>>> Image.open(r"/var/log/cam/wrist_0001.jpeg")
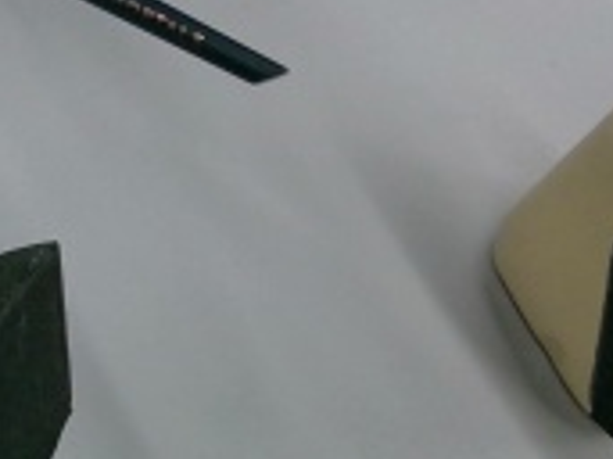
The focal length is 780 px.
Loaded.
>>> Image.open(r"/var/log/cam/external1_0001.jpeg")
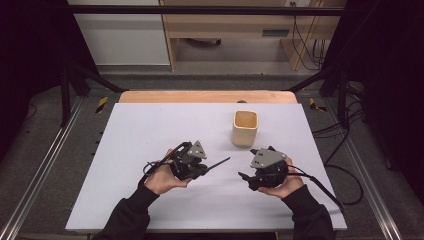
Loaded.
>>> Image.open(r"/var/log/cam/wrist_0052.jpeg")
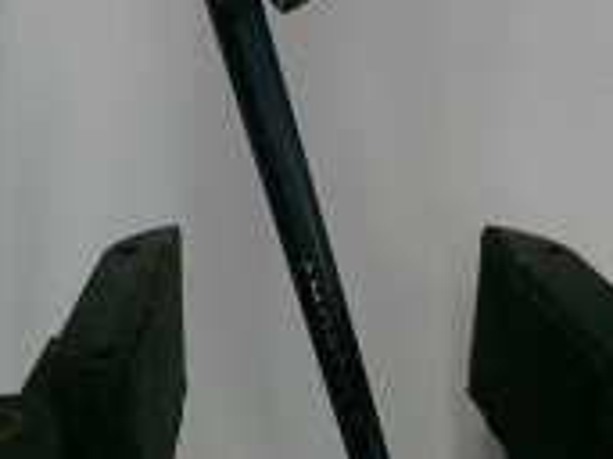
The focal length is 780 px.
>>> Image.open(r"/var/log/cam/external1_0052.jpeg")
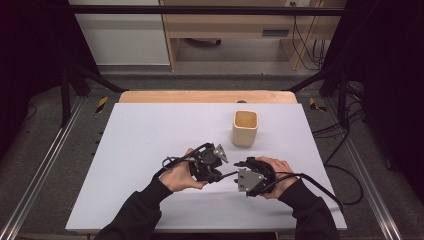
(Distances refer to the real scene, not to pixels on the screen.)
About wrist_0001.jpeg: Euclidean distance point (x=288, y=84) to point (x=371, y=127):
3 cm
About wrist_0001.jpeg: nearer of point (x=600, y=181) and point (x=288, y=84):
point (x=600, y=181)
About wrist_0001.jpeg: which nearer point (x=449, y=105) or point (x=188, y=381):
point (x=188, y=381)
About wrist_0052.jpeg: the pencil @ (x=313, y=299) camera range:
11 cm
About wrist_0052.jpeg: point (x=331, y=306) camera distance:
11 cm
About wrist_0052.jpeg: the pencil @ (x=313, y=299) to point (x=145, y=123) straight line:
10 cm
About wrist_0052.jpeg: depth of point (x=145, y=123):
20 cm
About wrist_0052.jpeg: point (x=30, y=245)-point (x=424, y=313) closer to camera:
point (x=30, y=245)
